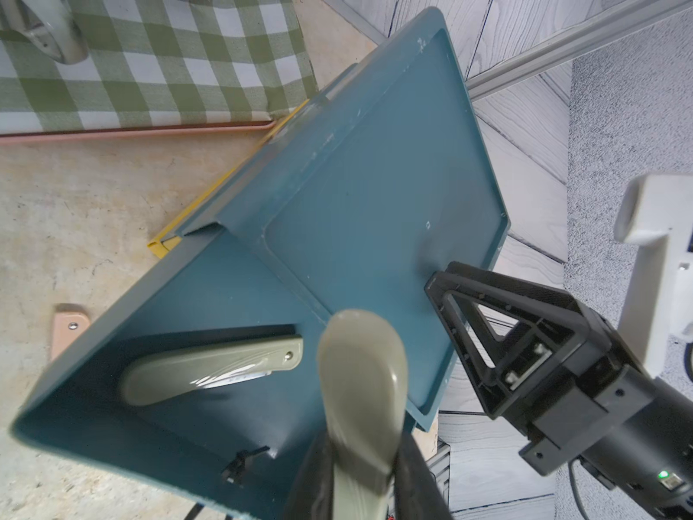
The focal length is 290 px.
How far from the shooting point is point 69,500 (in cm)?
24.3

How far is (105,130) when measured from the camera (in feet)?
0.831

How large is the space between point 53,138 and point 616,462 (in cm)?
40.2

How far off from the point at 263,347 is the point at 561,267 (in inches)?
21.47

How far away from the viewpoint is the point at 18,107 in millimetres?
218

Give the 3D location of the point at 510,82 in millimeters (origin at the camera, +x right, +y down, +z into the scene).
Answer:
(288, -290, 516)

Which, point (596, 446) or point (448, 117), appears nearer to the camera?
point (596, 446)

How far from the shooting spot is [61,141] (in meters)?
0.246

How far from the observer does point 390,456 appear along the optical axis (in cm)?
7.4

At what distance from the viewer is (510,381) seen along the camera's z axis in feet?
0.447

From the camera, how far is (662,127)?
1.357 ft

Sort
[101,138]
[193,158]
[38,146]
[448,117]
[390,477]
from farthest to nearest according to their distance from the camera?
[193,158], [101,138], [38,146], [448,117], [390,477]

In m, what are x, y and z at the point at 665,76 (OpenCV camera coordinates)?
(0.456, -0.246, 0.414)

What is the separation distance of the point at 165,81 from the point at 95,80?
0.170 feet

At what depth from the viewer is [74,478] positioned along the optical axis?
0.245 meters

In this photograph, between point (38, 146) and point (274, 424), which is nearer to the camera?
point (274, 424)

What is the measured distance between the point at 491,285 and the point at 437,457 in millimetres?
601
